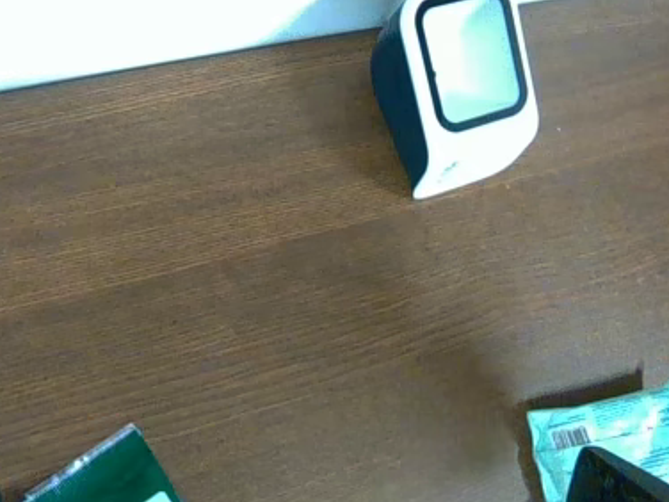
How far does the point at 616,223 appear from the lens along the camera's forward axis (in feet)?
1.591

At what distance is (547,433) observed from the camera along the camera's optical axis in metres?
0.409

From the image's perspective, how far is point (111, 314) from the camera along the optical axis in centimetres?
36.3

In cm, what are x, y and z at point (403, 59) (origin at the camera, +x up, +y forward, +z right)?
(12.3, 38.3, 4.3)

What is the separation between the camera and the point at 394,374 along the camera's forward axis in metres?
0.403

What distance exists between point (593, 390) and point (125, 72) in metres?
0.415

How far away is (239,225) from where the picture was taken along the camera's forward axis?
40.0 cm

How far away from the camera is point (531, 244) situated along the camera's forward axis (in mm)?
458

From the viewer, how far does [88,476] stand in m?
0.332

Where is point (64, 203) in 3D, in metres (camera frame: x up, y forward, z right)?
(0.032, 0.372, -0.179)

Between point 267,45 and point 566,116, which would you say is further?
point 566,116

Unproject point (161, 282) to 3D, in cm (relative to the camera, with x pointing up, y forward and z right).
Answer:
(-2.1, 37.6, -11.6)

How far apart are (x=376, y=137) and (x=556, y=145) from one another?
6.08 inches

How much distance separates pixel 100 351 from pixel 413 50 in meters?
0.275

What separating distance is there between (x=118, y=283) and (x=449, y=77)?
0.837 feet

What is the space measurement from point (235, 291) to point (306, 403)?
0.292 ft

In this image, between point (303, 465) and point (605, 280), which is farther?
point (605, 280)

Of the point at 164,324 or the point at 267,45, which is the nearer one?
the point at 164,324

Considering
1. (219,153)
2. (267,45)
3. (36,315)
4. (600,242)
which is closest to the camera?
(36,315)

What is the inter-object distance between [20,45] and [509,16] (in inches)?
12.45

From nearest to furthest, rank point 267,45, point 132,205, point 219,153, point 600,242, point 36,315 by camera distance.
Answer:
point 36,315 < point 132,205 < point 219,153 < point 267,45 < point 600,242

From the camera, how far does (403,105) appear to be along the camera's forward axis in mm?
407

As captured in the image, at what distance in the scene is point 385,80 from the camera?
1.410 feet
